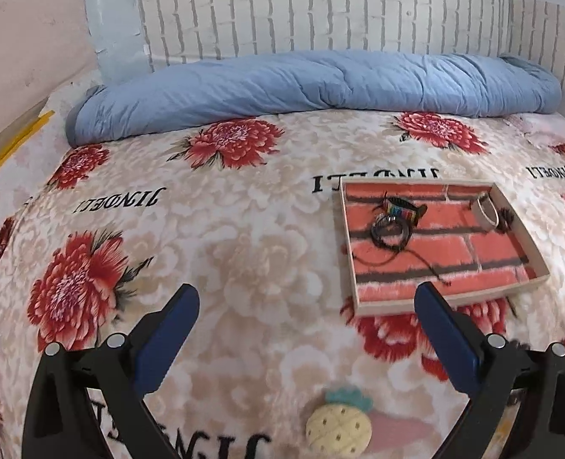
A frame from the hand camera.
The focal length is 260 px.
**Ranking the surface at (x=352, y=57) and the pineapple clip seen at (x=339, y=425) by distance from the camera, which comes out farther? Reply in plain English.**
That would be the surface at (x=352, y=57).

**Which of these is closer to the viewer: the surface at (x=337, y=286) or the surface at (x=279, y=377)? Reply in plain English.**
Closer: the surface at (x=279, y=377)

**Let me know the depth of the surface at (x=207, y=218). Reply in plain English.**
Approximately 17.2 inches.

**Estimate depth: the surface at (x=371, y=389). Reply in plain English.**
Roughly 9.1 inches from the viewpoint.

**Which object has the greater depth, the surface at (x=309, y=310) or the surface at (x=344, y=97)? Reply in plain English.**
The surface at (x=344, y=97) is farther.

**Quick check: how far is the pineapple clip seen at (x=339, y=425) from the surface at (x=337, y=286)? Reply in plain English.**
That's roughly 7.0 inches.

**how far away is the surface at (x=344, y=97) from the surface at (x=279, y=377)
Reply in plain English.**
Just about 28.2 inches.

